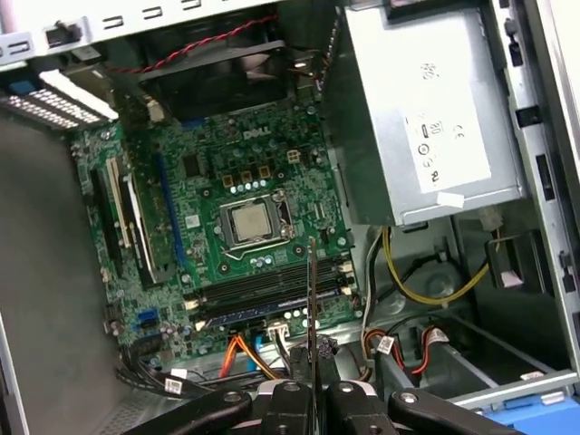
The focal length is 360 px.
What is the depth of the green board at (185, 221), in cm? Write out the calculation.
Real size ≈ 24.2 cm
Edges: (95, 243), (336, 186)
Apparent size = √((336 - 95)² + (243 - 186)²) = 248 px
Depth = focal length × real size / apparent size = 360 × 24.2 / 248 = 35.1 cm
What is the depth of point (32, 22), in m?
0.364
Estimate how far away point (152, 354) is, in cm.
34.6
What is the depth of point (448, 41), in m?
0.210
